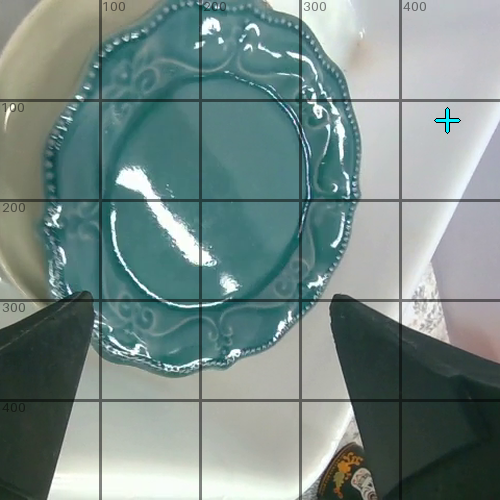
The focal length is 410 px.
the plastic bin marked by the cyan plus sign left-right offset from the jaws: right by 17.0 centimetres
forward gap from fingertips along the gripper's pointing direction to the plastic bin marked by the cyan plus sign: 18.4 centimetres
